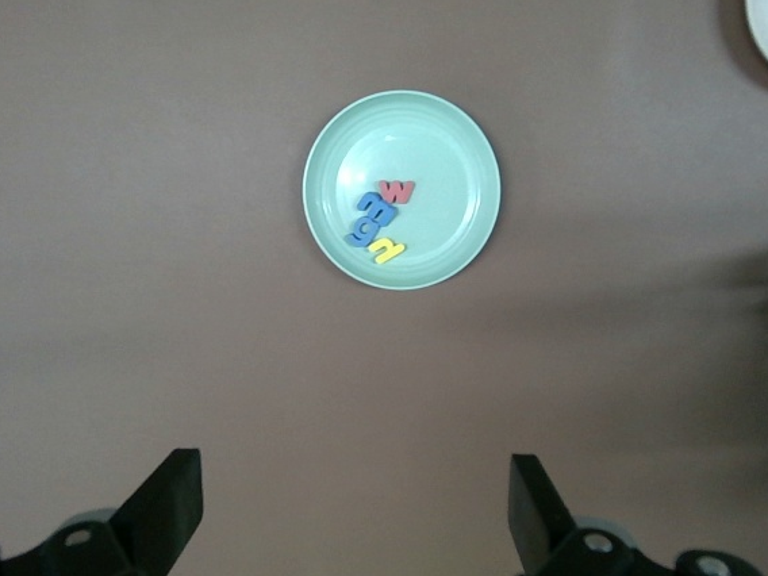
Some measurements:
the green plate at (459, 142) offset from gripper (L/R) (inches; count right as positive) = +3.2
fingertips to the green plate at (459, 142) along approach axis (inches) = 15.1
